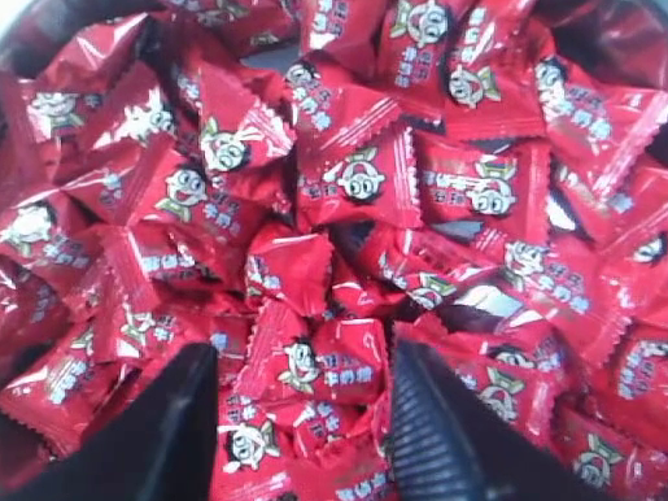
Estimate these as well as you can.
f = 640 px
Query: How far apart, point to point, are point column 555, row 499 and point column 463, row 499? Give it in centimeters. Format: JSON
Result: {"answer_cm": 1.1}
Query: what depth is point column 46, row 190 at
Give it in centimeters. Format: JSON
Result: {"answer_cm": 18.1}
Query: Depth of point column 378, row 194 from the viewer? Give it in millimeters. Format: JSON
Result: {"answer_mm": 178}
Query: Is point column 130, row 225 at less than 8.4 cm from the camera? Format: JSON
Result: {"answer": false}
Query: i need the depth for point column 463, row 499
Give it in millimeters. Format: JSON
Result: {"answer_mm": 79}
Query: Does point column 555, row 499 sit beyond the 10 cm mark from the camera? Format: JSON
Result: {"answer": false}
